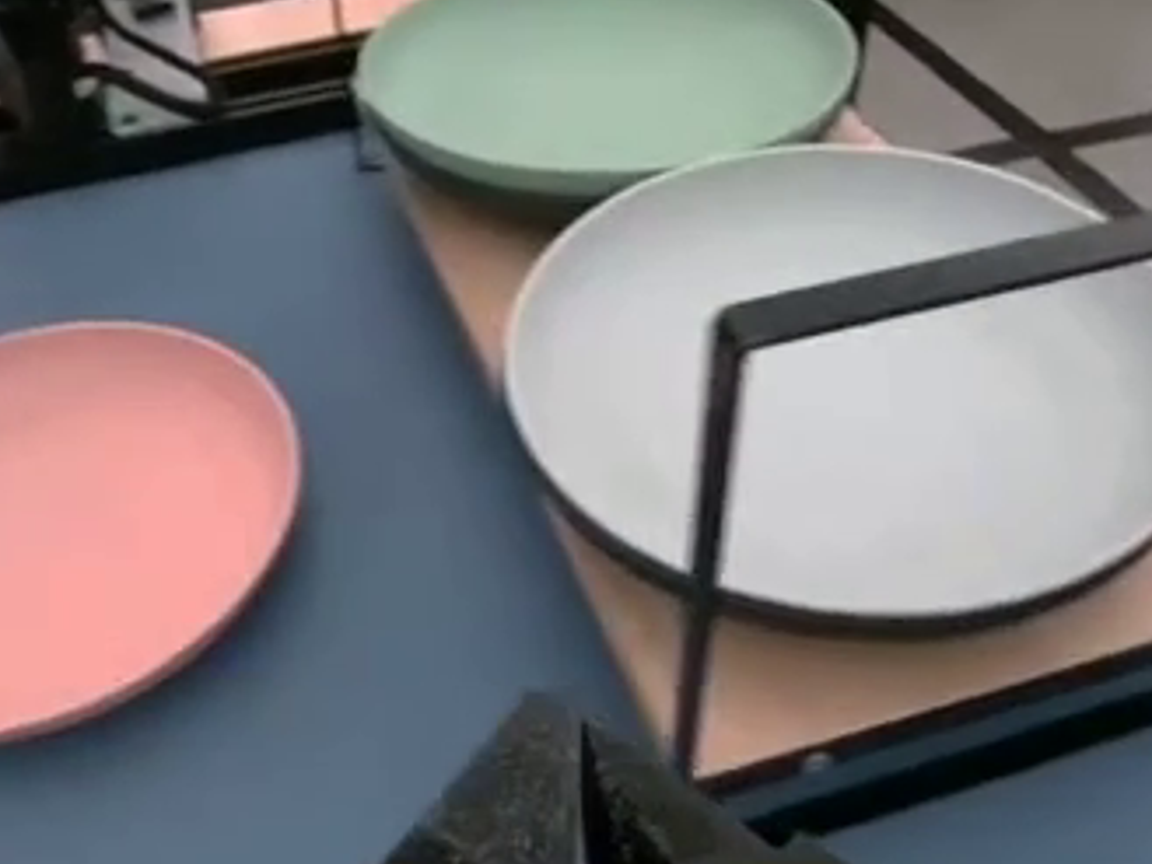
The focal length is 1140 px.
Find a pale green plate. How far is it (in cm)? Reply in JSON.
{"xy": [576, 75], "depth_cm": 48.1}
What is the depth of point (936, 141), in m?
2.04
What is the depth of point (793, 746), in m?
0.28
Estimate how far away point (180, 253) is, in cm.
52.2
